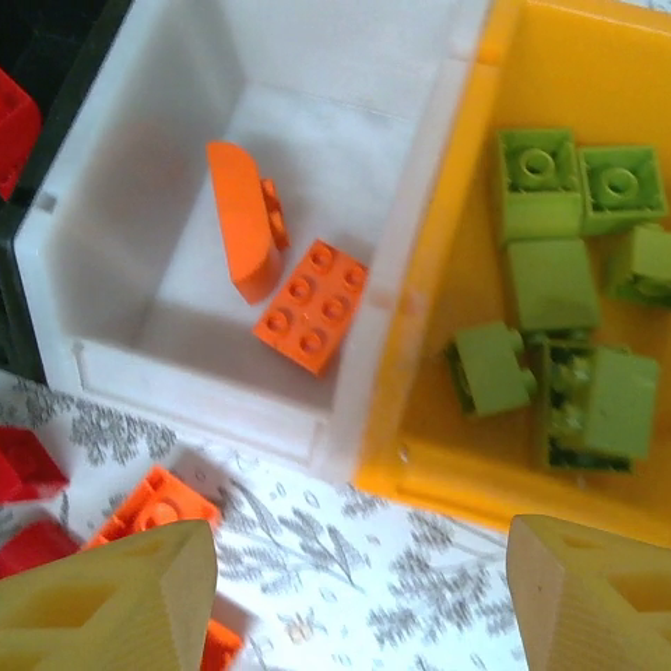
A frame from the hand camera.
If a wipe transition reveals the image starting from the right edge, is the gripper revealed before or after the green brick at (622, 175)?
after
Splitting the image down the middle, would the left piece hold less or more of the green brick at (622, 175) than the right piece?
less
